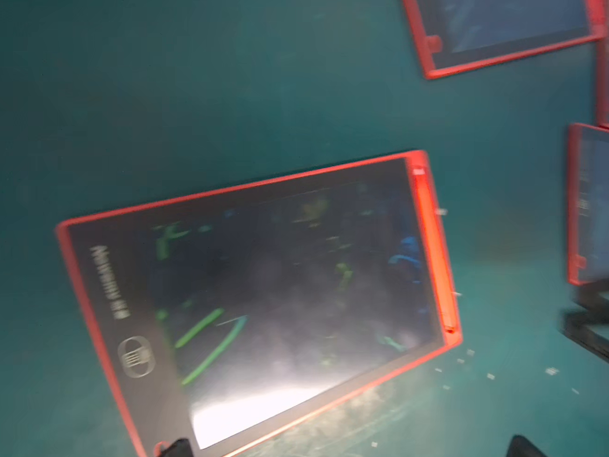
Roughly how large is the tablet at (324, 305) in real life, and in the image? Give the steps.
Real size ≈ 22.5 cm
Edge pixels: (97, 352), (451, 280)
Size in the image = sqrt((451 - 97)^2 + (352 - 280)^2) = 361 px
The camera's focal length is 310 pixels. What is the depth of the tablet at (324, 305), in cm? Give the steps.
Depth = focal length * real size / size in the image = 310 * 22.5 / 361 = 19.3 cm
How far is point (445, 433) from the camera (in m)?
0.248
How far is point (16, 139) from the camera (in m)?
0.145
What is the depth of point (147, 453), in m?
0.170
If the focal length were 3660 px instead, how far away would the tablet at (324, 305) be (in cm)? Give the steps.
Depth = focal length * real size / size in the image = 3660 * 22.5 / 361 = 228.1 cm
